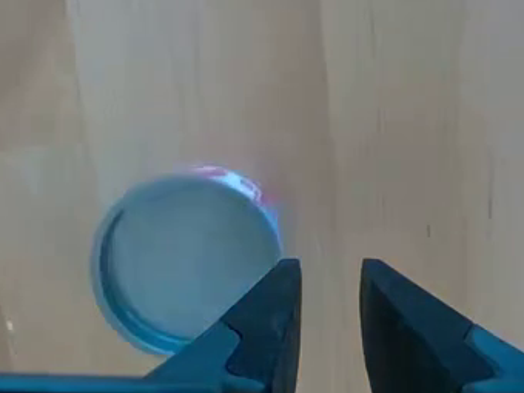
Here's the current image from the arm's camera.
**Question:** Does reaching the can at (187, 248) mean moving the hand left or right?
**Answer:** left

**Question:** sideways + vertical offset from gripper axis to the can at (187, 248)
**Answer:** left 4.3 cm, down 2.2 cm

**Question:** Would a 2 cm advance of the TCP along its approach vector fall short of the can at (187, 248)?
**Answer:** yes

